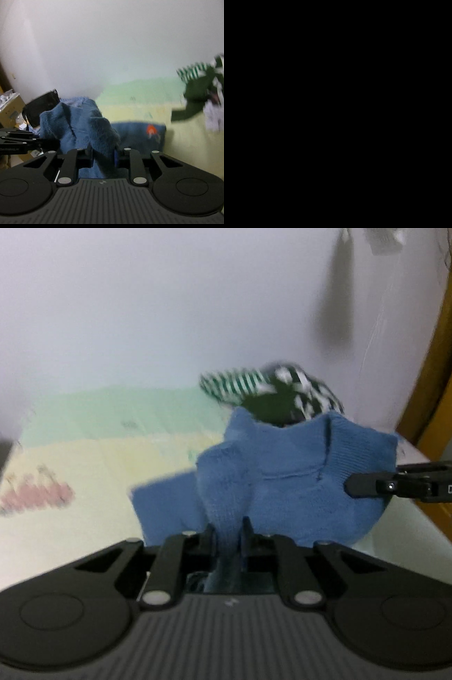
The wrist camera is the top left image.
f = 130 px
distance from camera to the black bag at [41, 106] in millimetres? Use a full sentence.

The distance from the camera to the black bag at [41, 106] is 699 mm.

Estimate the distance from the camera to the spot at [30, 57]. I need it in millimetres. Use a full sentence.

Judging by eye, the spot at [30, 57] is 993 mm from the camera.

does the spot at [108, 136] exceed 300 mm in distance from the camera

No.

